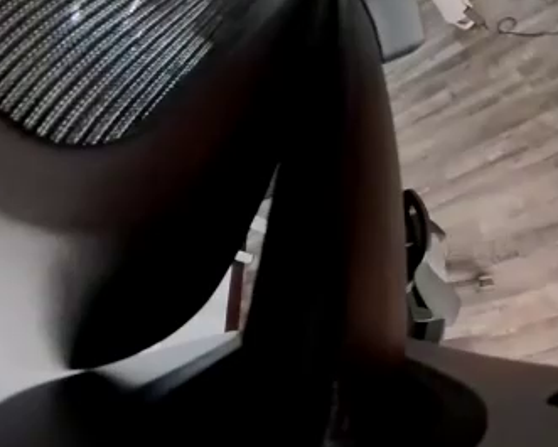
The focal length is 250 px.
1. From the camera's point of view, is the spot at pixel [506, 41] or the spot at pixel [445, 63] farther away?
spot at pixel [445, 63]
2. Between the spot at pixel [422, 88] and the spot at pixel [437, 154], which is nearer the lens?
spot at pixel [437, 154]
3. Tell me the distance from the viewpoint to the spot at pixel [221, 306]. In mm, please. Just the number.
1574
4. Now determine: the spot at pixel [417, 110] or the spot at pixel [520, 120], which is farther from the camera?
spot at pixel [417, 110]
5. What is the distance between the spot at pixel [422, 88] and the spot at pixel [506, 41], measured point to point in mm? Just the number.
501
